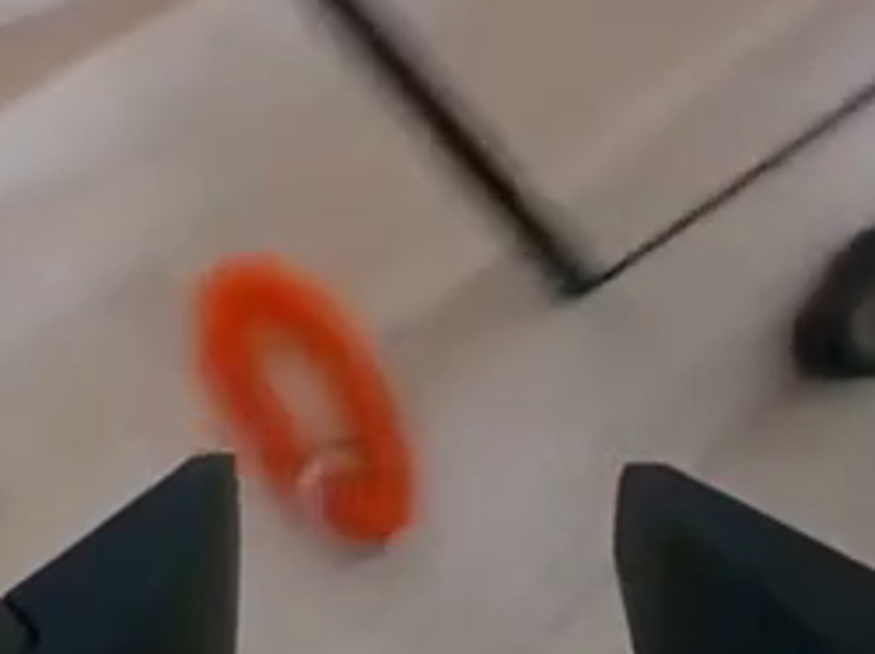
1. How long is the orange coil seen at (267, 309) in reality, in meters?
0.064 m
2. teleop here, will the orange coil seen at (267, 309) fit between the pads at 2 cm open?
No
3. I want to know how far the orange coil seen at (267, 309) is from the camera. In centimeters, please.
23.6 cm
